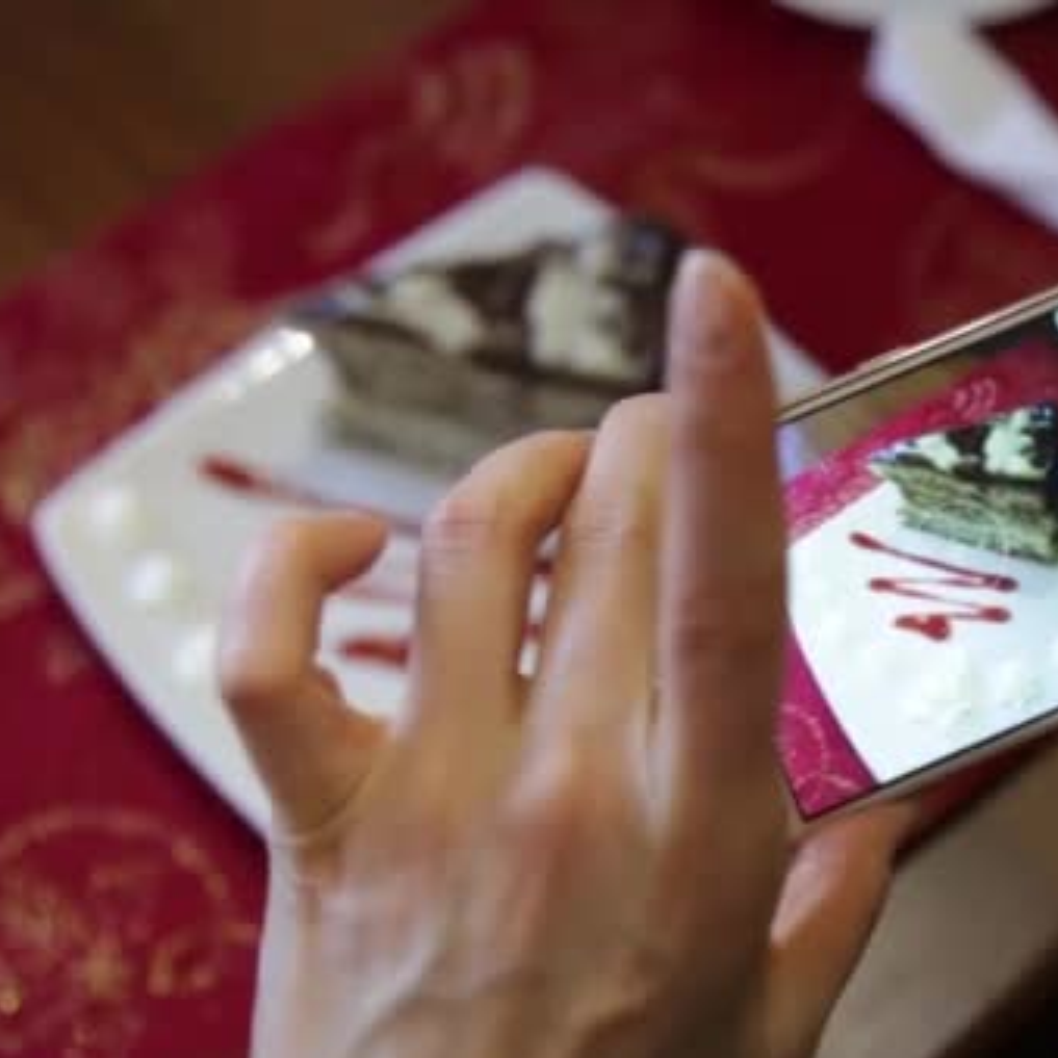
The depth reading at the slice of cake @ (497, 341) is 78.0 cm.
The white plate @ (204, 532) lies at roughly 77.5 cm from the camera.
